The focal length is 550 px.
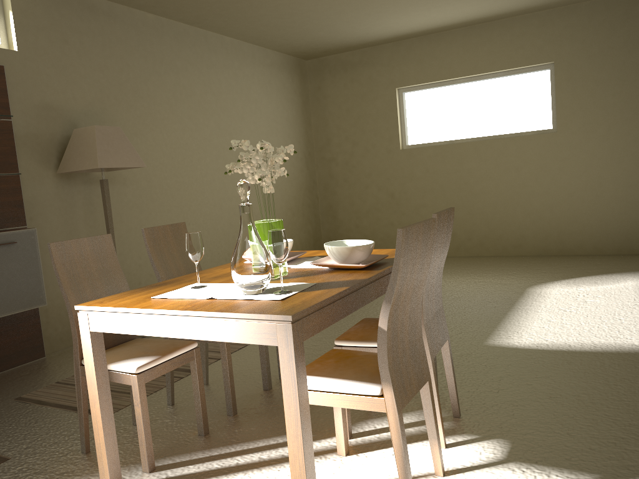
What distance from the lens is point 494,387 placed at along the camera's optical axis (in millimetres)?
3005

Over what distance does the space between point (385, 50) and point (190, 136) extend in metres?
3.23

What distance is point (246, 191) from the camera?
2.03 m

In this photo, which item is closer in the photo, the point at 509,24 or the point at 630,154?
the point at 630,154

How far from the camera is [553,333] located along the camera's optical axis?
3848 millimetres

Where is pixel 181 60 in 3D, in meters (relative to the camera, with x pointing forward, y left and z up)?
(5.88, 1.47, 1.90)

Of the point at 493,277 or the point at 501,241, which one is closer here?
the point at 493,277

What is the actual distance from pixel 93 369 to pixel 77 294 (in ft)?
1.77

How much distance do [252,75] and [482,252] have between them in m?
3.79

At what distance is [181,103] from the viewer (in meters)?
5.87

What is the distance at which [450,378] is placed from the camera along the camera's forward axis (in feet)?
8.73

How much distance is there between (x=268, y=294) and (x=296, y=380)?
1.33ft

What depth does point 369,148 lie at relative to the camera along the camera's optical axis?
26.1 feet

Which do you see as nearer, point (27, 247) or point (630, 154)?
point (27, 247)

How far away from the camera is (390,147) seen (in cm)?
781

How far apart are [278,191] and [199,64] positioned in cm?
201

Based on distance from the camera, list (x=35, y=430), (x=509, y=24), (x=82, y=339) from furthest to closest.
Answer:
1. (x=509, y=24)
2. (x=35, y=430)
3. (x=82, y=339)

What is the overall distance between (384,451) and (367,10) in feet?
16.5

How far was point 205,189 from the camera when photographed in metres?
6.17

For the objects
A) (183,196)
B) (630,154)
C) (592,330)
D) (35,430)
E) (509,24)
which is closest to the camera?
(35,430)

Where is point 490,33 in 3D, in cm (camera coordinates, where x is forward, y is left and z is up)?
(698, -216, 260)

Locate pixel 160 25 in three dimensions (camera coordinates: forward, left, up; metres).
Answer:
(5.63, 1.62, 2.18)

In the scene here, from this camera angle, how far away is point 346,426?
2.41 m
